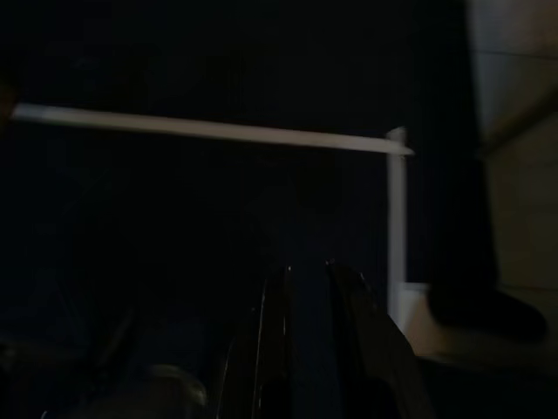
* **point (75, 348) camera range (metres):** 0.60
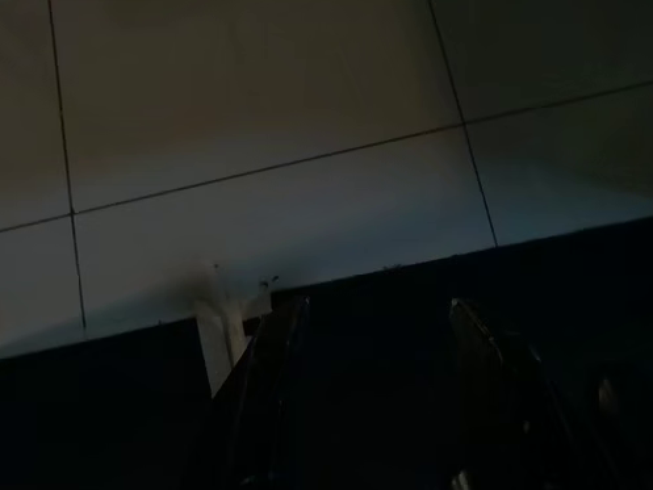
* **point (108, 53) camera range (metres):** 0.85
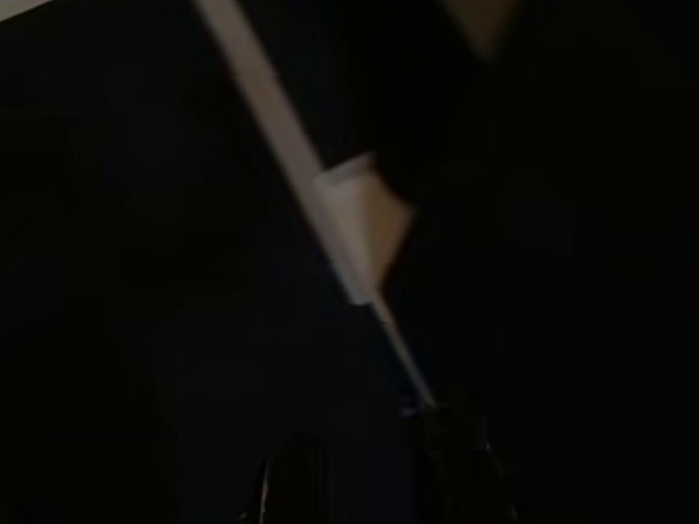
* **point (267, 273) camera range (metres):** 0.70
